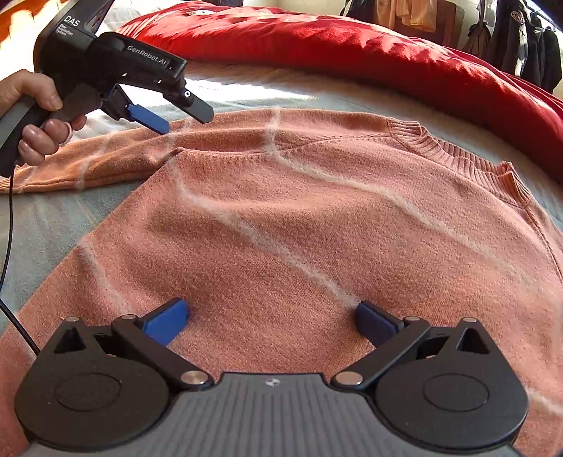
**what is distance between the sweater at pixel [316, 218] and the point at pixel [352, 49]
Measure in inches. Just the number.**
14.9

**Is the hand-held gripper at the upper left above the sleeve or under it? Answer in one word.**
Above

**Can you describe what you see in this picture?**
An orange-brown sweater with pale streaks lies spread out on a light-coloured surface with a bunched red fabric behind it, while my gripper is in front and a person's hand holds another gripper at the upper left.

